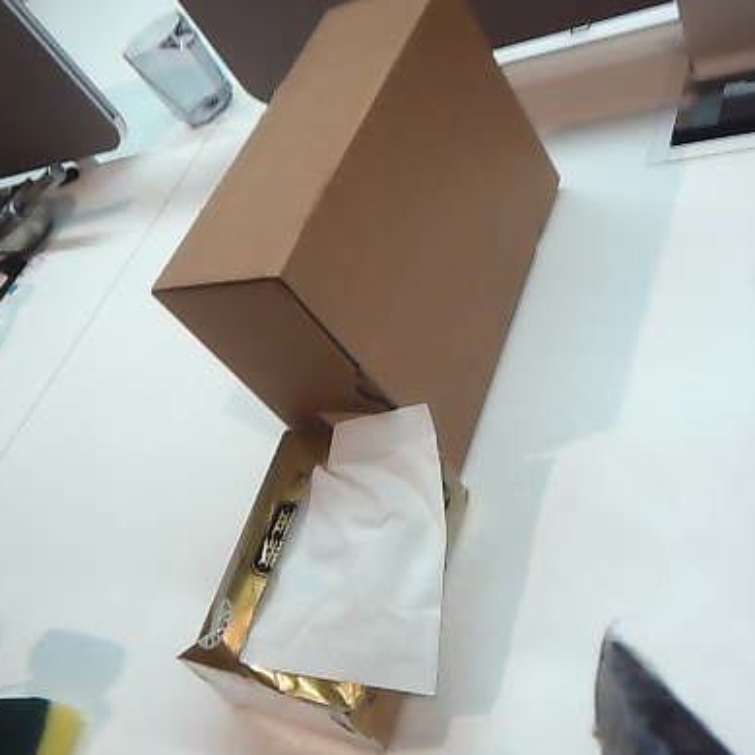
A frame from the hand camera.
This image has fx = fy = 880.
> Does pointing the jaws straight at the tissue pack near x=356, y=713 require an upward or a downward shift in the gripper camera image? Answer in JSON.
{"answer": "down"}
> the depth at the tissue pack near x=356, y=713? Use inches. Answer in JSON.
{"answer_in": 15.0}
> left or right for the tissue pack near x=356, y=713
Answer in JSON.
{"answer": "right"}
